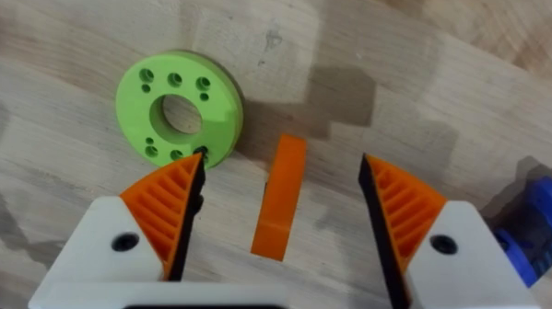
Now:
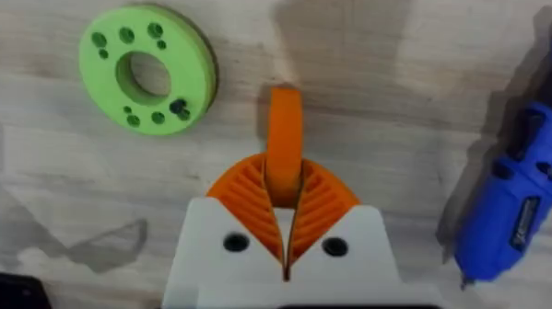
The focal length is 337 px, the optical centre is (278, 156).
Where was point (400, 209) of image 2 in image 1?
[367, 284]
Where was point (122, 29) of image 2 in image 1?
[172, 74]
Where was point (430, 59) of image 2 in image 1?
[429, 170]
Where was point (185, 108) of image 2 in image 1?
[206, 153]
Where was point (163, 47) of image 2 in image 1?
[205, 99]
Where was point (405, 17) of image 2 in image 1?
[419, 131]
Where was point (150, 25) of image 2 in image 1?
[200, 78]
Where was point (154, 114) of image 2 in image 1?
[173, 151]
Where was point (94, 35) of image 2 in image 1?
[143, 70]
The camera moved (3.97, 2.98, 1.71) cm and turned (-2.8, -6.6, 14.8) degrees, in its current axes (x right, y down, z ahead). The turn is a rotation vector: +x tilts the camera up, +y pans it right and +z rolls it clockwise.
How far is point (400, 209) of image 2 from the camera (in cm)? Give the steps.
In image 1: (367, 284)
Lens distortion: small
Corrected for the turn = (367, 284) rotated by (2.8, 6.6, -14.8) degrees = (437, 238)
Parallax in x = 437 - 400 = 37 px
Pixels from centre = 437 - 278 = 159 px
Depth = (focal length * move right - pixels from centre * move ahead) / parallax = (337 * 3.97 - 159 * 1.71) / 37 = (1337.89 - 271.89) / 37 = 1066 / 37 = 28.8 cm
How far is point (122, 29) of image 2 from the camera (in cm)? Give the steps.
In image 1: (172, 74)
Lens distortion: small
Corrected for the turn = (172, 74) rotated by (2.8, 6.6, -14.8) degrees = (193, 84)
Parallax in x = 193 - 122 = 71 px
Pixels from centre = 193 - 278 = -85 px
Depth = (focal length * move right - pixels from centre * move ahead) / parallax = (337 * 3.97 - (-85) * 1.71) / 71 = (1337.89 - (-145.35)) / 71 = 1483.24 / 71 = 20.9 cm
